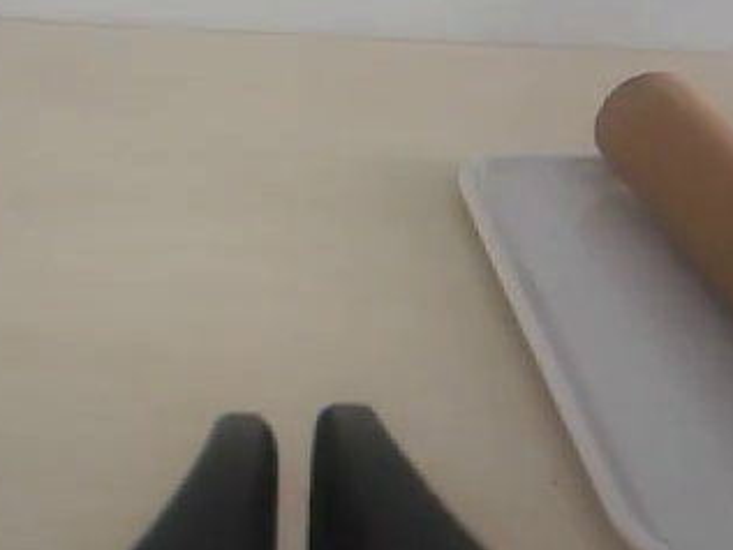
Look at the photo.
How far is the spot at column 472, row 197 from me, looking through this camera? Answer: 51.0 cm
Is the spot at column 514, row 444 or is the spot at column 456, row 93 the farther one from the camera? Answer: The spot at column 456, row 93
What's the z-distance of the tray seen at column 613, row 336 from the camera? Answer: 44.5 cm
